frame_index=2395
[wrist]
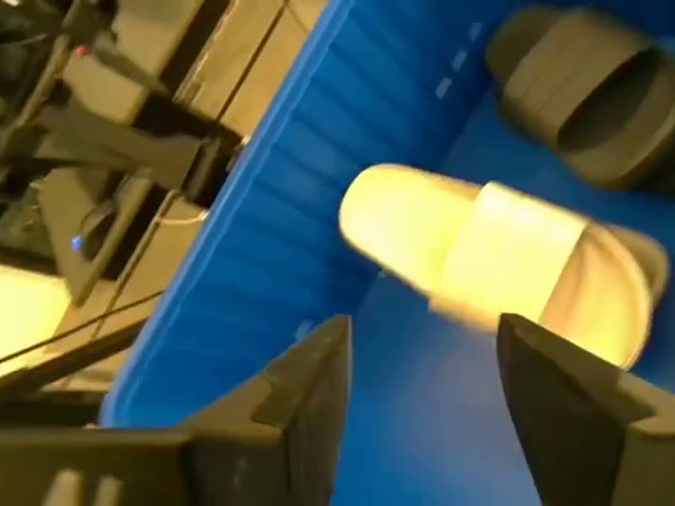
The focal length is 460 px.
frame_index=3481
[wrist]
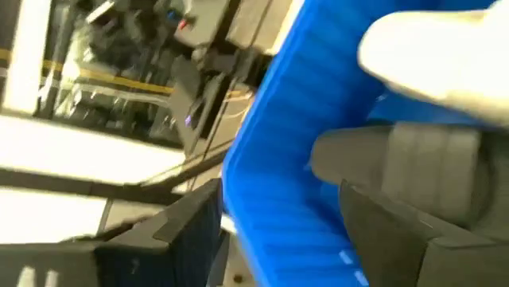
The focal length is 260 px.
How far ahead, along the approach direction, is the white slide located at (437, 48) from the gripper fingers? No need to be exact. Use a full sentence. Along the tool axis, the white slide located at (437, 48) sits beyond the tool tip by 174 mm.
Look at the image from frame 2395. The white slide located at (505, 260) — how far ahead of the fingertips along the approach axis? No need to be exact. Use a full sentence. The approach depth from the fingertips to the white slide located at (505, 260) is about 166 mm.
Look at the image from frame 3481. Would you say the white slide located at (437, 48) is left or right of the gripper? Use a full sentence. For alignment with the white slide located at (437, 48), the direction of travel is right.
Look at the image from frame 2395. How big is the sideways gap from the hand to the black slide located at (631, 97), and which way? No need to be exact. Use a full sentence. The side-to-side move that centers the gripper on the black slide located at (631, 97) is 150 mm right.
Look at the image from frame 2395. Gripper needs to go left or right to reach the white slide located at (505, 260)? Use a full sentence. Relative to my fingers, the white slide located at (505, 260) is on my right.
